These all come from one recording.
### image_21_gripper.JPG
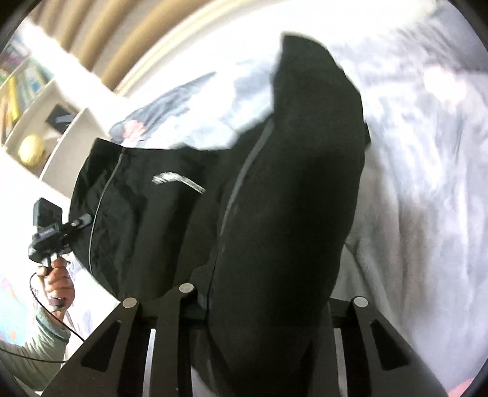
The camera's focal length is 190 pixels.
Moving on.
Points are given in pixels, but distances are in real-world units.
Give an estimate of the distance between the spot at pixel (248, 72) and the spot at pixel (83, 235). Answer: Estimated: 62.4 cm.
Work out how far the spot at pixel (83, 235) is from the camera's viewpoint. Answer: About 25.0 cm from the camera.
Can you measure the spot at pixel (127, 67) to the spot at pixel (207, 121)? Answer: Roughly 53.7 cm.
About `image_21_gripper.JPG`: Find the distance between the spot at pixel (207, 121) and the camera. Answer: Estimated at 55.3 cm.
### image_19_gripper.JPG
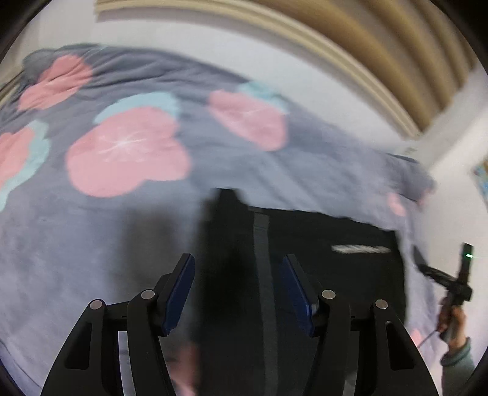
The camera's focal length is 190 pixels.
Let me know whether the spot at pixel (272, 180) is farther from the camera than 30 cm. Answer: Yes
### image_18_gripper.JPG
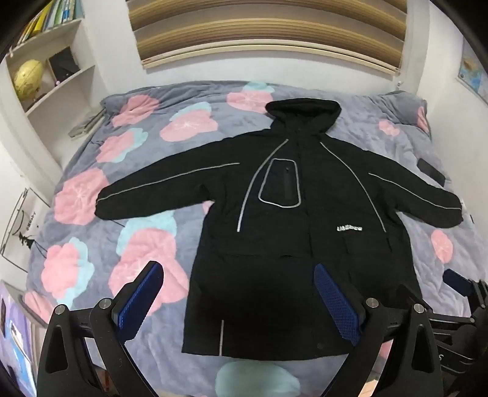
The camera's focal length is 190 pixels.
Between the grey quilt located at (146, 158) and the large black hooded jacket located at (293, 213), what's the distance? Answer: roughly 50.1 cm
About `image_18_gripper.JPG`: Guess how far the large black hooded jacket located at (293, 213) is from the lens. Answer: It's 41.8 cm away.
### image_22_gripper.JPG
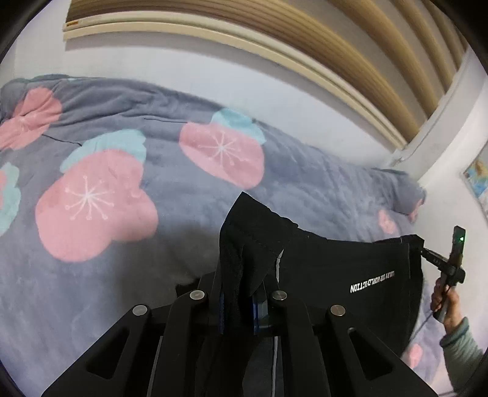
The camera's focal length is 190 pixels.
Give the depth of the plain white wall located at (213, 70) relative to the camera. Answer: That's 38.2 cm.
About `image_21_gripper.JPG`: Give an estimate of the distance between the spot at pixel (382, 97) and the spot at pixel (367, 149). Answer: It comes to 14.8 cm.
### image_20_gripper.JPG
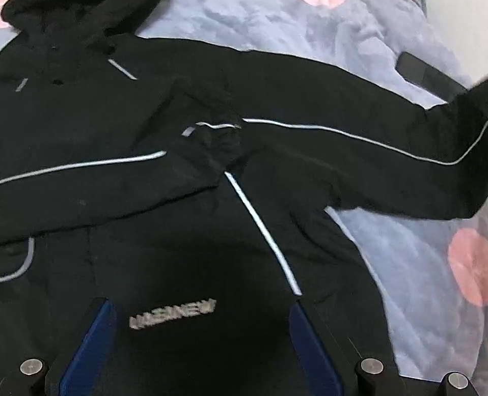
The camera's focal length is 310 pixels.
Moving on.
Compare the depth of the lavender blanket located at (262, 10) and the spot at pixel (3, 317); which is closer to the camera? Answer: Looks like the spot at pixel (3, 317).
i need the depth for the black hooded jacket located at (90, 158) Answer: Around 29.2 cm.
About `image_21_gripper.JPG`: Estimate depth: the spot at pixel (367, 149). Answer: About 25.6 cm.
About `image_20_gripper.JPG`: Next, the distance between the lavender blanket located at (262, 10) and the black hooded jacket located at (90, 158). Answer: Just about 39.1 cm.
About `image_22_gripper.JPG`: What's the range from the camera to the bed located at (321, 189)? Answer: Approximately 48.6 cm.
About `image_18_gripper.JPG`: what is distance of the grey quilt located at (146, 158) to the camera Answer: The grey quilt located at (146, 158) sits about 57.1 cm away.
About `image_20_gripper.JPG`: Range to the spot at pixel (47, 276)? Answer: Somewhere near 23.2 cm.
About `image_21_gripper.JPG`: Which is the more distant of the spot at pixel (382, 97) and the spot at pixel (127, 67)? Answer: The spot at pixel (127, 67) lies farther out.
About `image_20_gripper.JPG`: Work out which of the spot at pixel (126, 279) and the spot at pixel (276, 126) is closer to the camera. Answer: I'd say the spot at pixel (126, 279).
